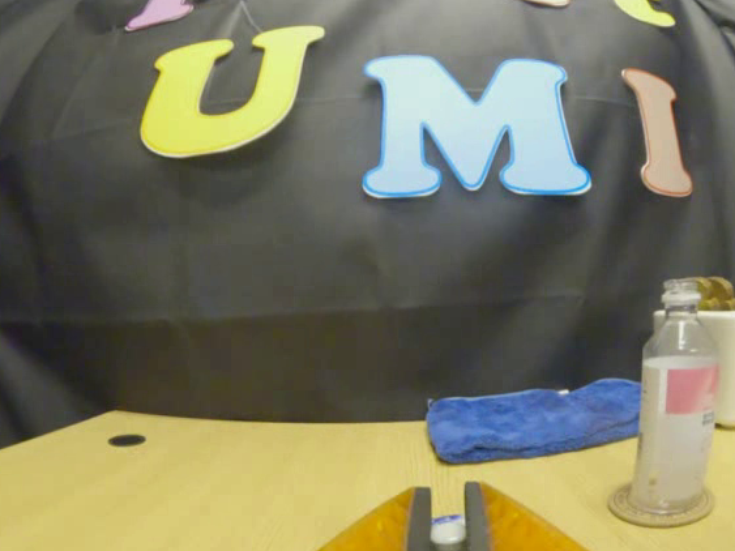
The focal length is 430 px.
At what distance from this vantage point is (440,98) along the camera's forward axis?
27.51 inches

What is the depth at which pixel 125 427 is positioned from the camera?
561 millimetres

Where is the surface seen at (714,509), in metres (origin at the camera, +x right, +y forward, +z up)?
(0.270, 0.193, -0.210)

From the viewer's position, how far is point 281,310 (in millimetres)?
647

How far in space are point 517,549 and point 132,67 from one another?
1086 mm

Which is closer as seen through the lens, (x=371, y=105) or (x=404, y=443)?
(x=404, y=443)

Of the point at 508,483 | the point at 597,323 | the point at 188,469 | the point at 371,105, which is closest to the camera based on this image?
the point at 508,483

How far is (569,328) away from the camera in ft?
2.04

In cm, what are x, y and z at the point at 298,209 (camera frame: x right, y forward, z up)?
(-11.5, 67.3, 12.3)

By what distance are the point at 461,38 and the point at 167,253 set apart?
73.9 centimetres

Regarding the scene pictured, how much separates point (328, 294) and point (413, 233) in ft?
0.57

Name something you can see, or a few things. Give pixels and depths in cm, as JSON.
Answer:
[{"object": "teapot lid knob", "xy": [448, 535], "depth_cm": 9.8}]

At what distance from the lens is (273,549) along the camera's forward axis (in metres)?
0.24

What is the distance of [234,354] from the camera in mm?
641

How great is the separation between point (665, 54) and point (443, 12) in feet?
1.83

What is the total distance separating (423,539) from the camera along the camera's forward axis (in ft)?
0.30

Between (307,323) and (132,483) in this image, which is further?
(307,323)

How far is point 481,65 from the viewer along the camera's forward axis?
717 mm
